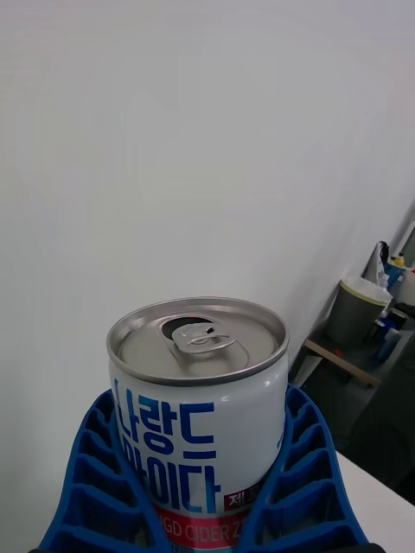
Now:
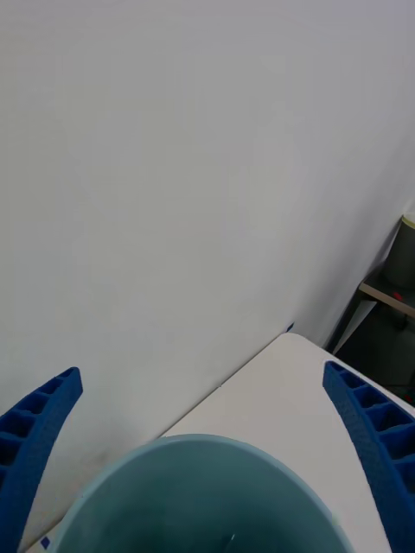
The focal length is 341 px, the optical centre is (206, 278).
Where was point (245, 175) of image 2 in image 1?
[203, 260]
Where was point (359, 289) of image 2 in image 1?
[304, 345]
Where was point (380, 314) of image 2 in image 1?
[327, 368]
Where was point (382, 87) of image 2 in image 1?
[314, 189]
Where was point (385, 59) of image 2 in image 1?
[314, 171]
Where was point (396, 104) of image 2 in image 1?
[327, 199]
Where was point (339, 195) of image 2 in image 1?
[282, 269]
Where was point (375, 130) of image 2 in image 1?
[310, 218]
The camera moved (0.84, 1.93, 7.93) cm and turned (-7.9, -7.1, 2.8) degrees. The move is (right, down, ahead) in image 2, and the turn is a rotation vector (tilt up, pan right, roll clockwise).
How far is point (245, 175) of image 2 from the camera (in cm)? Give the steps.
Match in image 1: (203, 260)
Lens distortion: small
Corrected for the turn = (203, 260) rotated by (7.9, 7.1, -2.8) degrees = (244, 211)
Disparity in y = 211 - 175 = 36 px
Pixels from centre = 211 - 278 = -67 px
Depth = (focal length * move down - pixels from centre * move ahead) / disparity = (341 * 1.93 - (-67) * 7.93) / 36 = (658.13 - (-531.31)) / 36 = 1189.44 / 36 = 33.0 cm
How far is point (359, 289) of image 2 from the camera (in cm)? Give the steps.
Match in image 1: (304, 345)
Lens distortion: small
Corrected for the turn = (304, 345) rotated by (7.9, 7.1, -2.8) degrees = (352, 293)
Disparity in x = 352 - 359 = -7 px, too small to triangulate
Depth ~ 123.9 cm
